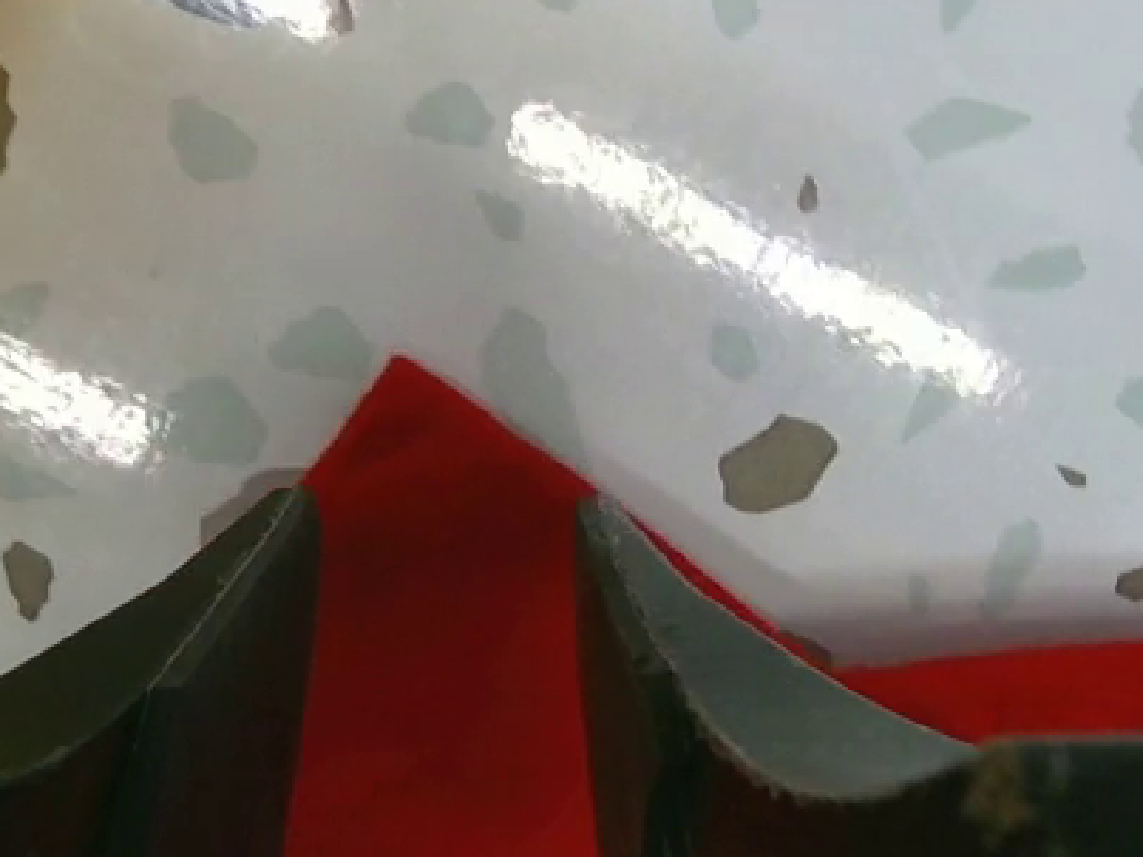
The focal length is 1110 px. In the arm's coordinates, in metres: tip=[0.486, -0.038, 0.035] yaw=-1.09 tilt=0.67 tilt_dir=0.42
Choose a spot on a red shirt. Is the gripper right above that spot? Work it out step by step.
Red shirt: at (429, 696)
Where the gripper would land: (440, 479)
Gap right in the image ~ -0.002 m
Gap up in the image ~ -0.035 m
Image right, in the arm's axes = (cos(yaw), sin(yaw)) = (cos(-1.09), sin(-1.09)) = (0.462, -0.887)
Image up, in the arm's axes = (-sin(yaw), cos(yaw)) = (0.887, 0.462)
Move = gap right * image right + gap up * image up = -0.002 * (0.462, -0.887) + (-0.035) * (0.887, 0.462) = (-0.032, -0.014) m
Goal = tip + move = (0.486, -0.038) + (-0.032, -0.014) = (0.454, -0.052) m
Distance to move = sqrt((-0.032)**2 + (-0.014)**2) = 0.035 m
Lined up (within 0.02 m)? 0.035 >= 0.02, so no
